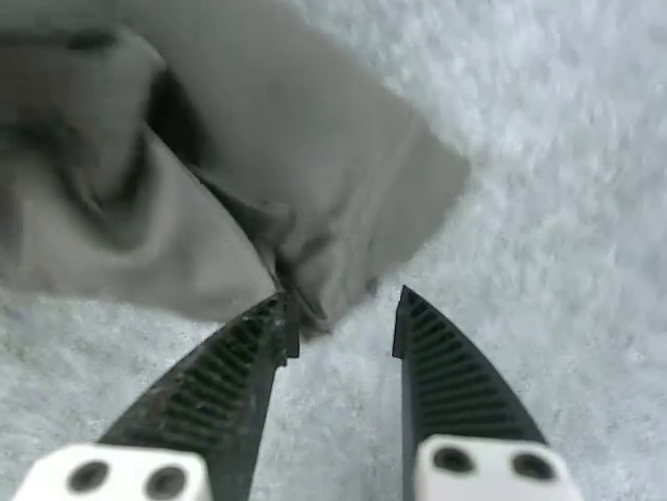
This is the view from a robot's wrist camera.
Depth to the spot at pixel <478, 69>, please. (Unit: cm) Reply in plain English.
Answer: It's 15.5 centimeters away.
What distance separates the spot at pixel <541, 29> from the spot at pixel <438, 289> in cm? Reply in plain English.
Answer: About 9.5 centimeters.
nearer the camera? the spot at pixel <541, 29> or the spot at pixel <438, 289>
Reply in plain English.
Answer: The spot at pixel <541, 29> sits closer.
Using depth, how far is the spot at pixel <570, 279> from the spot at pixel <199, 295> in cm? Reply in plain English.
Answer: ~14.1 centimeters
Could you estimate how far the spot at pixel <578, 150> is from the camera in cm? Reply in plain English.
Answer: Looks like 16.6 centimeters.
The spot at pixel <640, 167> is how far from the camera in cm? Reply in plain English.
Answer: It's about 16.9 centimeters away.
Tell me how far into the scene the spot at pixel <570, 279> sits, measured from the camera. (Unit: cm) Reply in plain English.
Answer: Maybe 18.5 centimeters.
